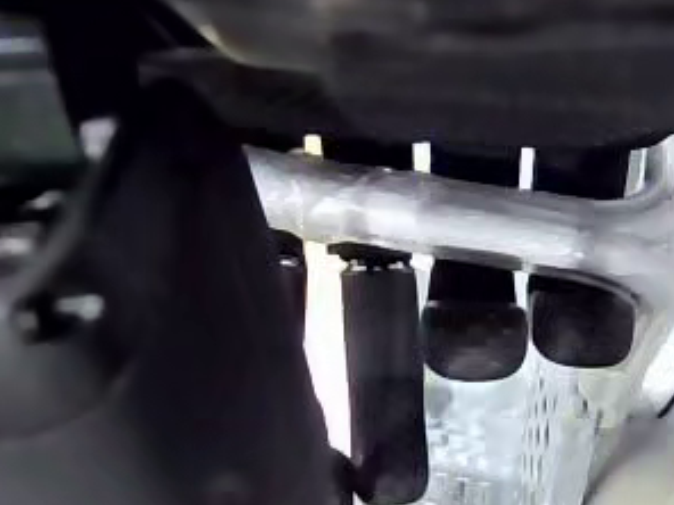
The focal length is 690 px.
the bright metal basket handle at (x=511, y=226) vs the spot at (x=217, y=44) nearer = spot at (x=217, y=44)
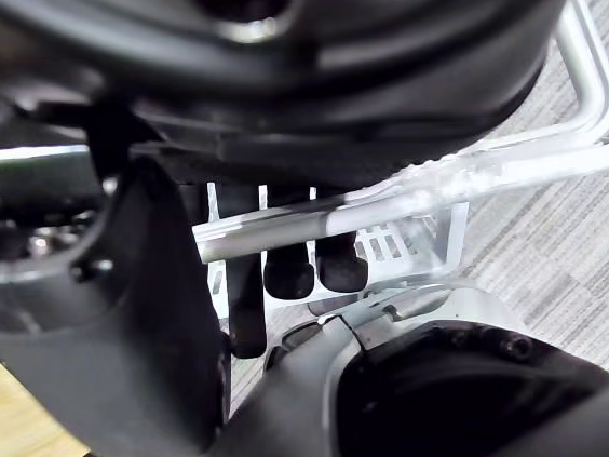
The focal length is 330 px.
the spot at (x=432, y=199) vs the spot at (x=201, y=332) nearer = spot at (x=201, y=332)
